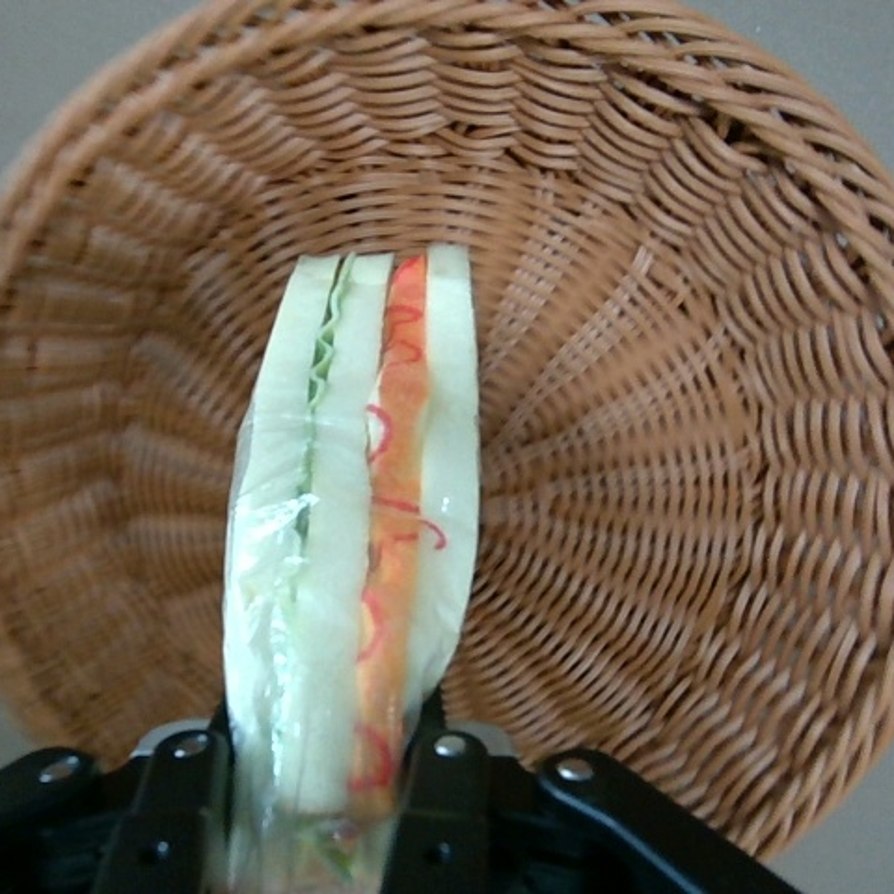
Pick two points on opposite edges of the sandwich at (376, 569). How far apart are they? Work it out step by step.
Physical size ≈ 4.7 cm
Opposite edges: (226, 562), (472, 575)
Size in the image = √((472 − 226)² + (575 − 562)²) = 246 px
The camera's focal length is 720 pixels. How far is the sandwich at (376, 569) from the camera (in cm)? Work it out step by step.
Depth = focal length × physical size / size in the image = 720 × 4.7 / 246 = 13.8 cm
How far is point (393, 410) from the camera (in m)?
0.149
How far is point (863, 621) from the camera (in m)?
0.203
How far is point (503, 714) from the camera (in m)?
0.261
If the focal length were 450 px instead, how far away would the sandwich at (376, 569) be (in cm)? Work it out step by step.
Depth = focal length × physical size / size in the image = 450 × 4.7 / 246 = 8.6 cm
